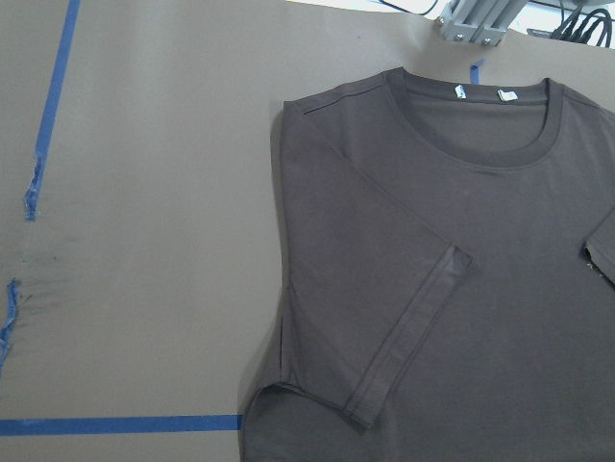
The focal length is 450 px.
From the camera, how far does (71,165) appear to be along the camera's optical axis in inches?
14.23

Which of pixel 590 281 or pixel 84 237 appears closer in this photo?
pixel 84 237

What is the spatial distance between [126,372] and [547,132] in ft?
1.496

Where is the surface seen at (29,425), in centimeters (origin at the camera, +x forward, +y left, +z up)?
(29.3, 18.4, -12.7)

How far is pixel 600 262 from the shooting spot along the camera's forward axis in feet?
1.374

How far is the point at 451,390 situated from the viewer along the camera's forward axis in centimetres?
35.0

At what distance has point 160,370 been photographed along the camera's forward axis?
319 mm

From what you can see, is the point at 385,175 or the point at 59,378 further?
the point at 385,175

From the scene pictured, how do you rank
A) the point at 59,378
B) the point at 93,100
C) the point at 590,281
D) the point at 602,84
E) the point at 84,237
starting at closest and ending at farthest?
the point at 59,378, the point at 84,237, the point at 93,100, the point at 590,281, the point at 602,84

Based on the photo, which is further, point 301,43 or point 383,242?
point 301,43

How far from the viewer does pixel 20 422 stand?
0.293 m

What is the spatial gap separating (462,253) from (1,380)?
366 millimetres

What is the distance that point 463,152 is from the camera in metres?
0.438

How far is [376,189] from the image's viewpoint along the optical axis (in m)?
0.406

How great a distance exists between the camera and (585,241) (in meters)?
0.426

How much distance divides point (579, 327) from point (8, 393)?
450 mm

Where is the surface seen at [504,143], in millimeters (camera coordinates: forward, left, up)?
(453, -200, 91)

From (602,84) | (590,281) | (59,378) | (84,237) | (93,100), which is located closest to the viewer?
(59,378)

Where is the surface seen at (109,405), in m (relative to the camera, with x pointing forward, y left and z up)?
(0.305, 0.136, -0.118)

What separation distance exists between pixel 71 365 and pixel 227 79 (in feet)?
0.899

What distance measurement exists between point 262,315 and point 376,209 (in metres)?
0.138

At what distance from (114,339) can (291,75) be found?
0.283 m

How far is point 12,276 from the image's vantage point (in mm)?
323
